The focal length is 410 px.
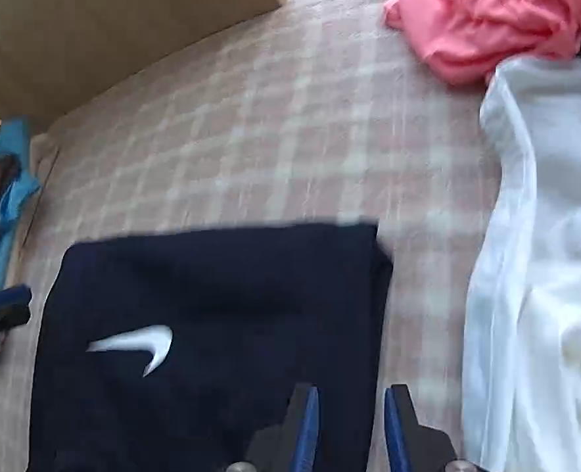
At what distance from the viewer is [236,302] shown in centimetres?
20.7

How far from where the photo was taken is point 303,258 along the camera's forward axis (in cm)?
20.0

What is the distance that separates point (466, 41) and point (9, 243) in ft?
1.695

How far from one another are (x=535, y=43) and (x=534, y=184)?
0.308ft

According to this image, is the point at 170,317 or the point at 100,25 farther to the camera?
the point at 100,25

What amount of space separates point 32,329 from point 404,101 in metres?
0.394

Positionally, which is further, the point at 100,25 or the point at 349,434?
the point at 100,25

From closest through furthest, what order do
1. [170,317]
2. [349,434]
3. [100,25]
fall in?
[349,434] → [170,317] → [100,25]

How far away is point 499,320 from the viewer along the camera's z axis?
13.3cm

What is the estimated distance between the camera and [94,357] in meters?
0.244

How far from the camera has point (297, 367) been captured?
0.178 metres

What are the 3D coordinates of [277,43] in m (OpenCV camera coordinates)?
(-0.017, -0.177, 0.345)

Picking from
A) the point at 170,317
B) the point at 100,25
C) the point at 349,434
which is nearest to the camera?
the point at 349,434

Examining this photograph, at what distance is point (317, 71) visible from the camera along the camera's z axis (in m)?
0.300

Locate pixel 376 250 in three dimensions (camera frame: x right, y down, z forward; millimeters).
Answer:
(42, 7, 195)

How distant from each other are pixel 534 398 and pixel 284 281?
125 millimetres

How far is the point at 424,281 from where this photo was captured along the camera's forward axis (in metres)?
0.190

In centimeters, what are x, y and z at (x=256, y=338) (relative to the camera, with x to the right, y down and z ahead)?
(-1.7, 5.0, 19.4)

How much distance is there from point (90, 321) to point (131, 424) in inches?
3.38

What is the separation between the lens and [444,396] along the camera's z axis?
16.2cm

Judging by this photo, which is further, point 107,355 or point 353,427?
point 107,355

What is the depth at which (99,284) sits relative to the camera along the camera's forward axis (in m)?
0.267

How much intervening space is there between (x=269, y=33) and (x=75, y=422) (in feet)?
1.200
